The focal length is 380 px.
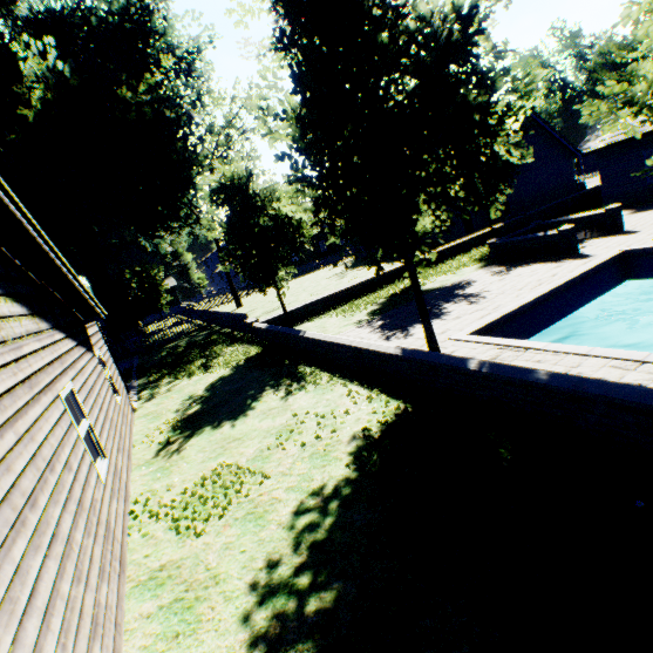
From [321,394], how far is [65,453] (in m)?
5.50

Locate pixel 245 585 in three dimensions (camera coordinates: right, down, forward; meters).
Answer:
(-0.96, 3.02, 4.39)

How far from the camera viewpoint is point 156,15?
122 ft

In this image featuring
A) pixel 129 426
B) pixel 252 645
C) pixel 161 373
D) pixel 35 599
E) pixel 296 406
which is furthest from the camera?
pixel 161 373

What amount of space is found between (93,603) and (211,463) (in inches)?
146

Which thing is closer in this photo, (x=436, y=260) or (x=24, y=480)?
(x=24, y=480)

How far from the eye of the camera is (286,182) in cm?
800

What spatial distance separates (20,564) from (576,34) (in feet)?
364

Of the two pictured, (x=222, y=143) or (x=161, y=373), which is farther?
(x=222, y=143)

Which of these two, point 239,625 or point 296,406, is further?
point 296,406

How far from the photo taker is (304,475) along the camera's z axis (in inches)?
242

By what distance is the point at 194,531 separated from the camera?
5610 mm

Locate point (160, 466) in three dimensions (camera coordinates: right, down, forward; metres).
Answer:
(-3.67, 3.05, 8.11)

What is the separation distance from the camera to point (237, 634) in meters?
3.83

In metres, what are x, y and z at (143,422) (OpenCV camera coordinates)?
(-5.67, 2.95, 11.36)

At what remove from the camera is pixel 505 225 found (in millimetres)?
25180

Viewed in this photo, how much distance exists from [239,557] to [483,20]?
8270mm

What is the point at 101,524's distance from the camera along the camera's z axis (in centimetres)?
496

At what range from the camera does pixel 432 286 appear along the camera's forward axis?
675 inches

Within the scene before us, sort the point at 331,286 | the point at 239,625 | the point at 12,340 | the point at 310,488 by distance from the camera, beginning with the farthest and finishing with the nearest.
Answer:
the point at 331,286 > the point at 310,488 > the point at 12,340 > the point at 239,625

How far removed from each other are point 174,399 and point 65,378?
6948mm

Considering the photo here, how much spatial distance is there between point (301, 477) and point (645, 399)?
4.58m

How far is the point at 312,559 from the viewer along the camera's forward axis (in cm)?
446
